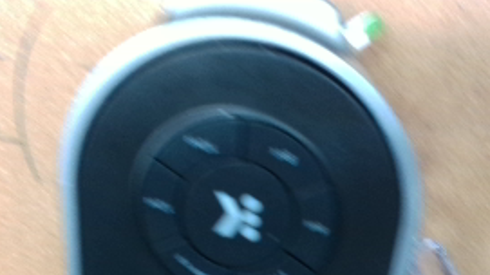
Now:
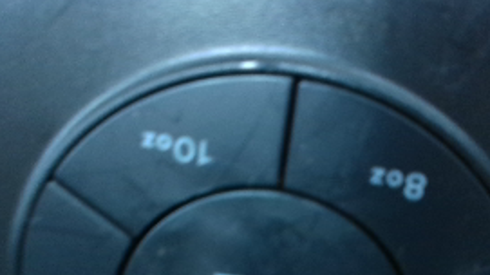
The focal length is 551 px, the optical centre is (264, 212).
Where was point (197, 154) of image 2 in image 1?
[215, 150]
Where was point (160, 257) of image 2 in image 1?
[199, 190]
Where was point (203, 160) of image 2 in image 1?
[217, 152]
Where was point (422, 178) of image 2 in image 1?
[296, 157]
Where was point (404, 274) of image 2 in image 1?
[292, 192]
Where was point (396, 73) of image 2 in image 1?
[284, 120]
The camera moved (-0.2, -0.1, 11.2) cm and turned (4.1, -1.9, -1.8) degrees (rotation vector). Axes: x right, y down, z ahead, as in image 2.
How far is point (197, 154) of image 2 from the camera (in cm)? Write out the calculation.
In image 1: (215, 150)
Lens distortion: small
Without the rotation = (215, 150) rotated by (-4.1, 1.9, 1.8) degrees = (235, 189)
Shift in x = 235 - 197 = 38 px
Pixels from centre = 235 - 264 = -29 px
Depth = (focal length * move right - pixels from centre * move ahead) / shift = (551 * (-0.2) - (-29) * 11.2) / 38 = (-110.2 - (-324.8)) / 38 = 214.6 / 38 = 5.6 cm
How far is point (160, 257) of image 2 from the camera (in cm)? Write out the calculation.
In image 1: (199, 190)
Lens distortion: small
Without the rotation = (199, 190) rotated by (-4.1, 1.9, 1.8) degrees = (218, 228)
Shift in x = 218 - 160 = 58 px
Pixels from centre = 218 - 264 = -46 px
Depth = (focal length * move right - pixels from centre * move ahead) / shift = (551 * (-0.2) - (-46) * 11.2) / 58 = (-110.2 - (-515.2)) / 58 = 405 / 58 = 7.0 cm
